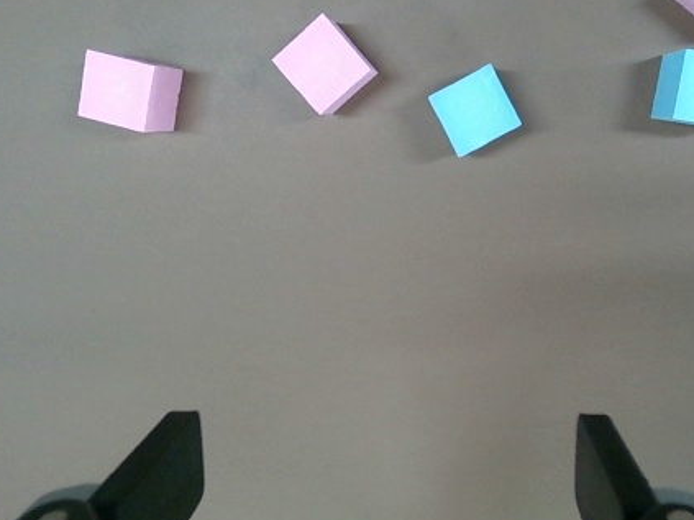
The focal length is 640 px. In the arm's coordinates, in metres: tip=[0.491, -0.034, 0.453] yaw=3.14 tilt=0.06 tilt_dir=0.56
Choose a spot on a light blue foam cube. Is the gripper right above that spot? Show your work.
Light blue foam cube: at (476, 112)
Going straight down, the gripper lands at: (440, 218)
Gap right in the image ~ 0.035 m
Gap up in the image ~ 0.099 m
Image right, in the arm's axes = (cos(yaw), sin(yaw)) = (cos(3.14), sin(3.14)) = (-1.000, 0.002)
Image up, in the arm's axes = (-sin(yaw), cos(yaw)) = (-0.002, -1.000)
Move = gap right * image right + gap up * image up = 0.035 * (-1.000, 0.002) + 0.099 * (-0.002, -1.000) = (-0.035, -0.099) m
New position = tip + move = (0.491, -0.034) + (-0.035, -0.099) = (0.456, -0.133) m
Distance to move = sqrt((-0.035)**2 + (-0.099)**2) = 0.105 m
Lined up (within 0.02 m)? 0.105 >= 0.02, so no
